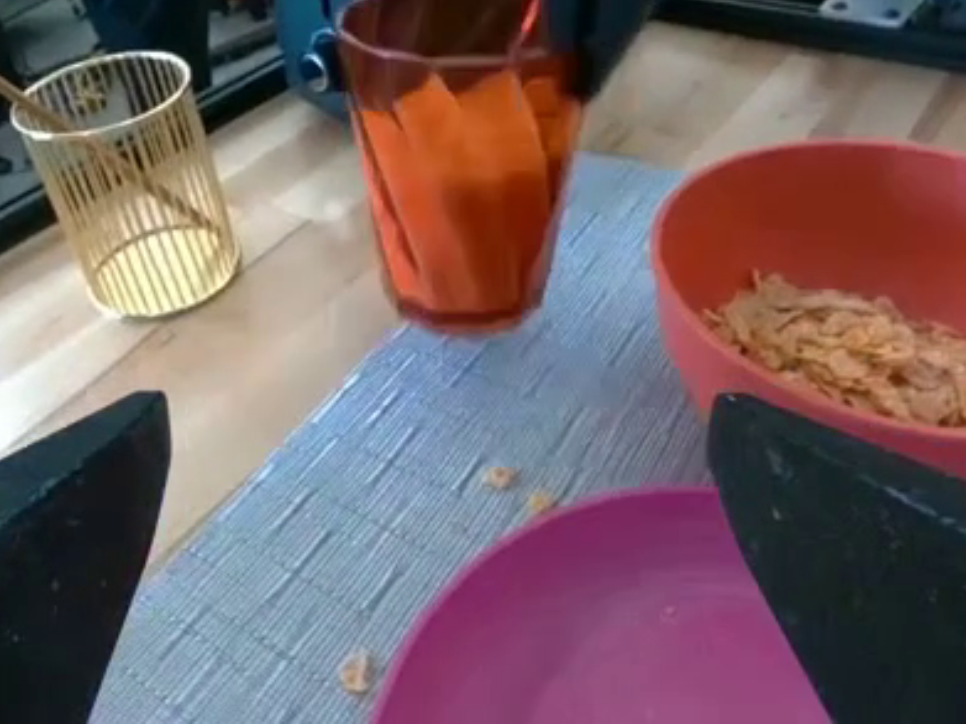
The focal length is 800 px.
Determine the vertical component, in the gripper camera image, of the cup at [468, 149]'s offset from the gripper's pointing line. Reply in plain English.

9 mm up.

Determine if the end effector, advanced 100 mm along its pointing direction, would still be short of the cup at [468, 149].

Yes

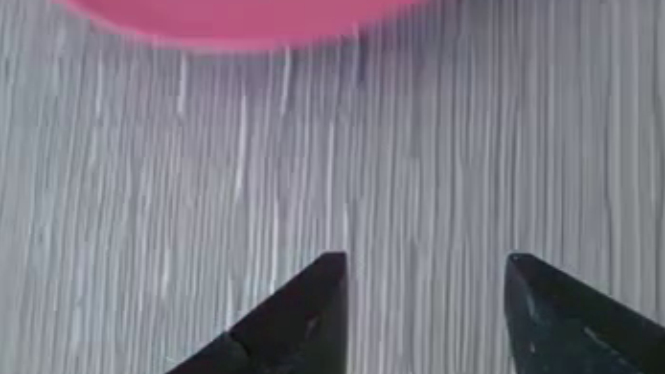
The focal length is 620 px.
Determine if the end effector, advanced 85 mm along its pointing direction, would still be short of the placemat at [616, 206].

No

